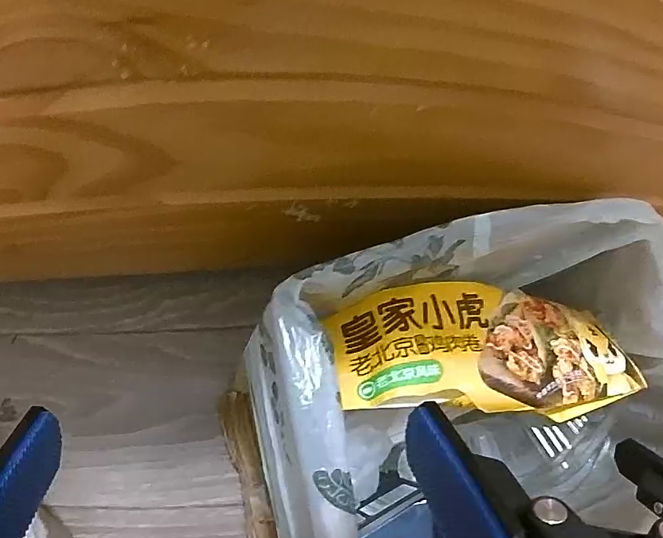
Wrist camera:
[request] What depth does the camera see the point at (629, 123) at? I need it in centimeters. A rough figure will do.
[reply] 21 cm.
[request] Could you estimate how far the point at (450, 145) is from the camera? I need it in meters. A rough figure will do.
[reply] 0.22 m.
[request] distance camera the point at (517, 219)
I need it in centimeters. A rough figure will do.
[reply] 24 cm.
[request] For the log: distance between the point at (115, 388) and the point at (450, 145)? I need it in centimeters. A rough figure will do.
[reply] 28 cm.
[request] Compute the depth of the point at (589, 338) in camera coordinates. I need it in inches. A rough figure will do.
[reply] 12 in.
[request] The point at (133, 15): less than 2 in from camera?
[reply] Nope.
